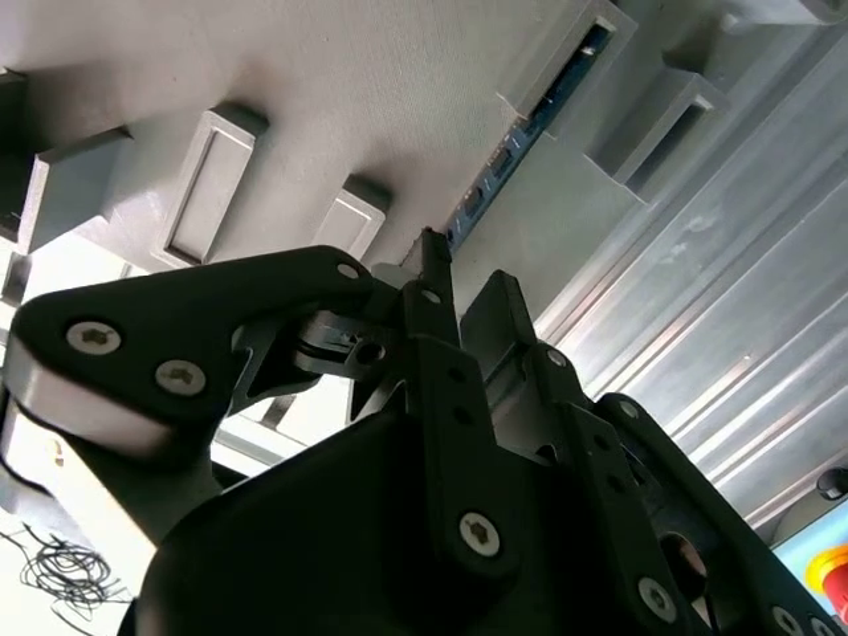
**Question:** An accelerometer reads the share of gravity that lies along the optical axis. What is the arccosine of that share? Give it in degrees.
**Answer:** 31 degrees

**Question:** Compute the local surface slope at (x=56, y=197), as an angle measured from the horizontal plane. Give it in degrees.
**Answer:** 85 degrees

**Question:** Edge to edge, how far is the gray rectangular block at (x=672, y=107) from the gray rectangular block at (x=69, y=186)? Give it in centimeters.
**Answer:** 15.1cm

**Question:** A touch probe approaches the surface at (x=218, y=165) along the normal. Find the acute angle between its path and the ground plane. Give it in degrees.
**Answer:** 85 degrees

